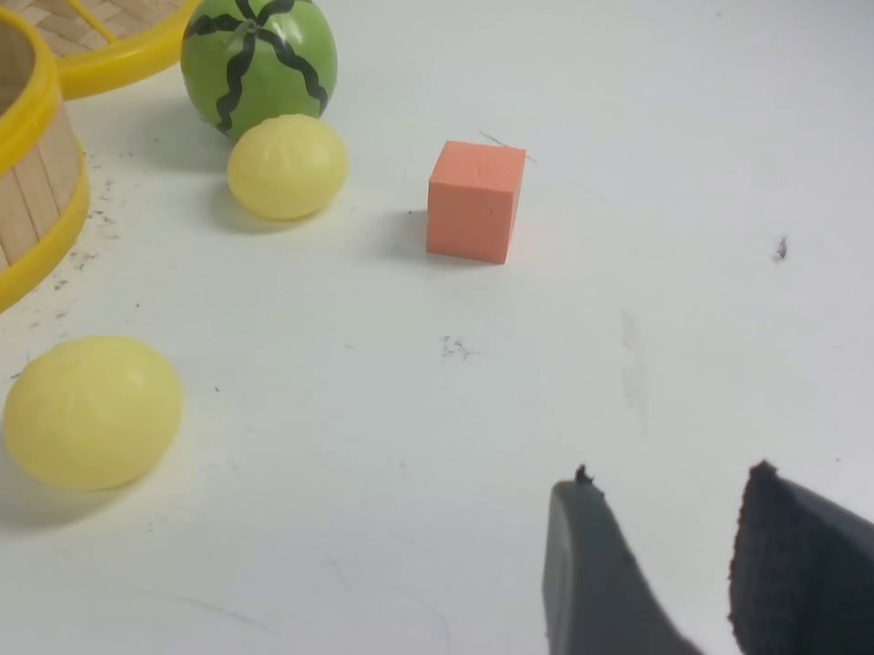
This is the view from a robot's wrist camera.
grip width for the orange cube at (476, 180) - 1.4 in
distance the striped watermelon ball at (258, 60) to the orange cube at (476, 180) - 4.6 in
